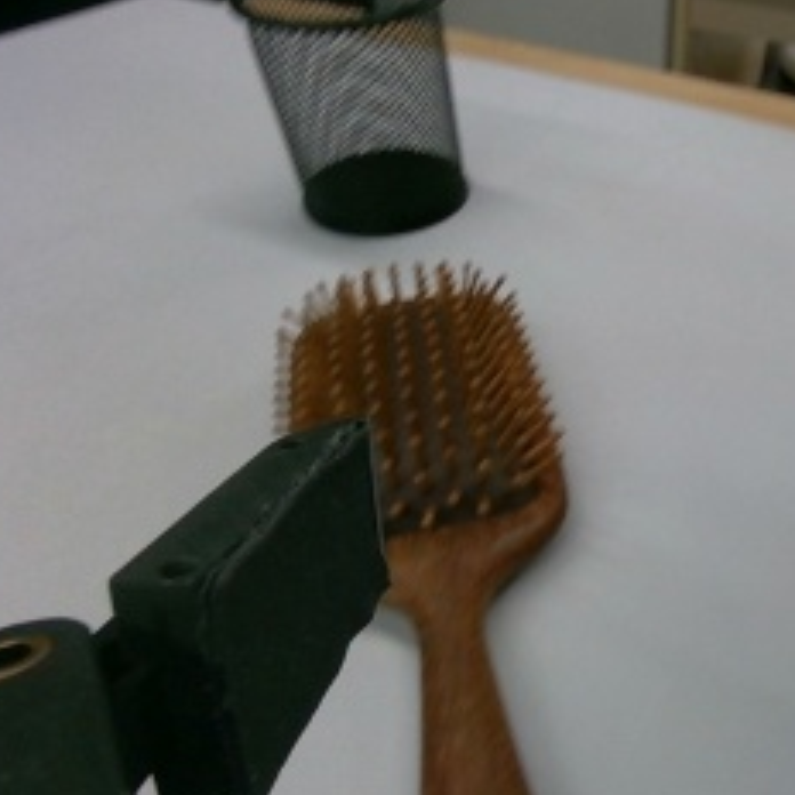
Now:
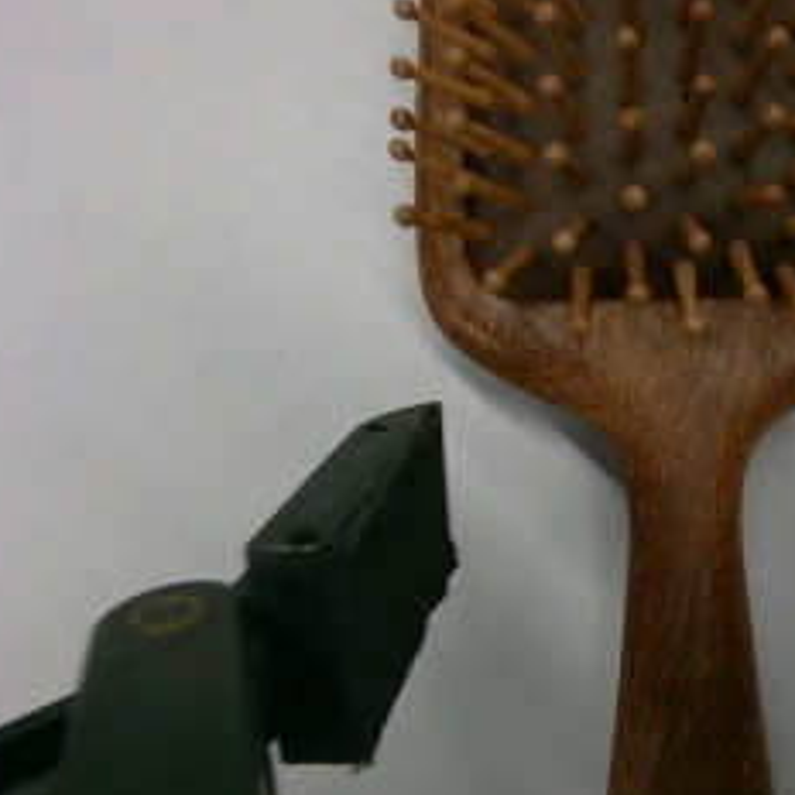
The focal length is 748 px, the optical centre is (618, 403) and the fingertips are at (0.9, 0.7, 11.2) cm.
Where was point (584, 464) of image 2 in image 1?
[391, 644]
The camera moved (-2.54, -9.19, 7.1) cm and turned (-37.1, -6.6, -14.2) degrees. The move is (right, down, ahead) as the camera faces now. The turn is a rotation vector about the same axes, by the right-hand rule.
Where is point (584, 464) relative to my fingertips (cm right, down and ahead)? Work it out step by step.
Match in image 1: (391, 644)
Lens distortion: small
With the camera's turn undone = (391, 644) rotated by (37.1, 6.6, 14.2) degrees = (489, 93)
Disparity in y = 93 - 464 = -371 px
Pixels from centre = 93 - 403 = -310 px
Depth = (focal length × move down - pixels from centre × move ahead) / disparity = (748 × (-9.19) - (-310) × 7.1) / (-371) = (-6874.12 - (-2201)) / (-371) = -4673.12 / (-371) = 12.6 cm
Right of the camera = (x - centre x) × depth / focal length = (584 - 618) × 12.6 / 748 = -0.6 cm
Down from the camera = (y - centre y) × depth / focal length = (464 - 403) × 12.6 / 748 = 1.0 cm
From the fingertips = (right, down, depth) - fingertips = (-0.6, 1.0, 12.6) - (0.9, 0.7, 11.2) = (-1.5, 0.3, 1.4) cm
Between the fingers? maybe
